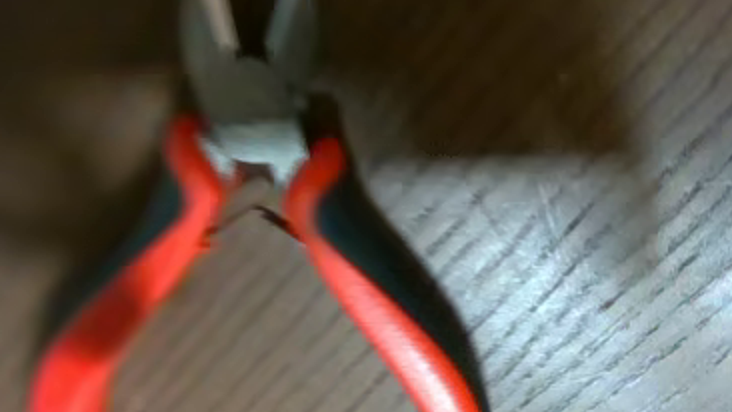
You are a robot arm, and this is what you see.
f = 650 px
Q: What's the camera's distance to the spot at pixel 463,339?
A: 0.119 metres.
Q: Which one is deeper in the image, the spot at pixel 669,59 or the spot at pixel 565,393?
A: The spot at pixel 565,393.
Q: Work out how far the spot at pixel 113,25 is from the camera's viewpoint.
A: 0.102 metres.
